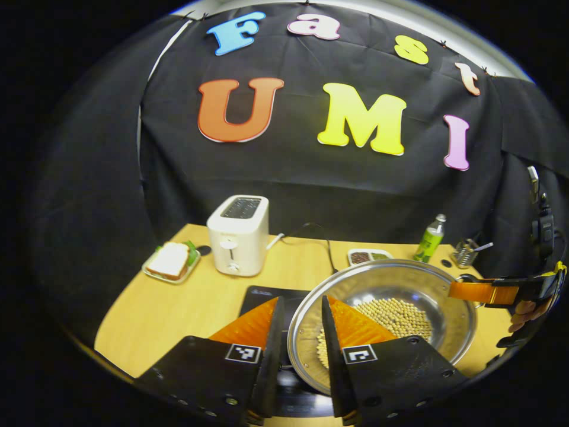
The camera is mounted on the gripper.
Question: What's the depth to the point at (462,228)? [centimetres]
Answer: 69.3 centimetres

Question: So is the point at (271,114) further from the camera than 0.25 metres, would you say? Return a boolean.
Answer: true

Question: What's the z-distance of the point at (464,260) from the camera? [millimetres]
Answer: 435 millimetres

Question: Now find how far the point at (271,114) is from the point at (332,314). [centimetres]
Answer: 66.4 centimetres

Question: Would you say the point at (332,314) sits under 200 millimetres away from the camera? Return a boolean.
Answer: true

